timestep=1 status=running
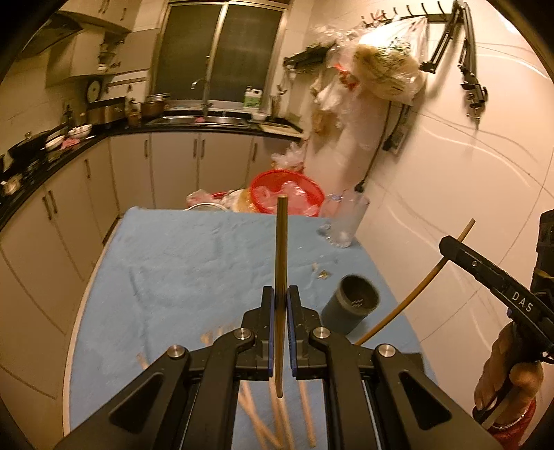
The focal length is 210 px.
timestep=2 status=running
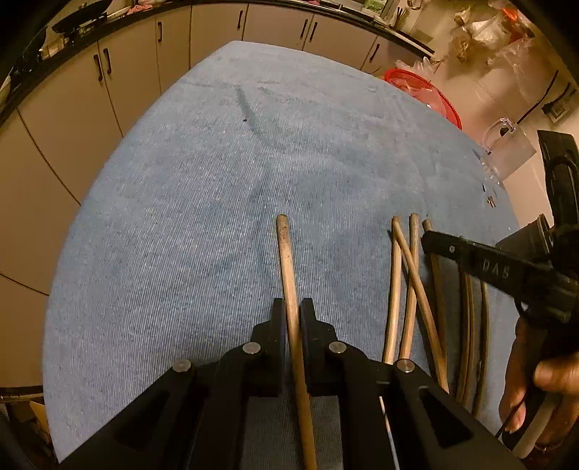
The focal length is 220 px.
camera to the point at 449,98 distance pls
0.627 m
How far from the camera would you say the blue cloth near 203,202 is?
0.126 m
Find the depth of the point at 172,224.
0.116 m
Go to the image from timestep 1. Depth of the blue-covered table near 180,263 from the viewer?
0.417 m
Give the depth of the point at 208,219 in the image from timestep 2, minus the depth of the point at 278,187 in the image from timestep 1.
-0.881 m
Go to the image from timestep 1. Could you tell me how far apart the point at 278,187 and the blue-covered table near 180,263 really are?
0.691 m
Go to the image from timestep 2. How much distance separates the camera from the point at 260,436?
0.085 m
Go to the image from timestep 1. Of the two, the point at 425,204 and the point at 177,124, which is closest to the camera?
the point at 425,204
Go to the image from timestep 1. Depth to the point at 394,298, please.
0.465 m
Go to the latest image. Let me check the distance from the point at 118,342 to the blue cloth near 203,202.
0.097 m
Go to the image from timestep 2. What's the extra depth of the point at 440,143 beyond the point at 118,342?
0.174 m
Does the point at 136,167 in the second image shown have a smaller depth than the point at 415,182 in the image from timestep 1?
yes
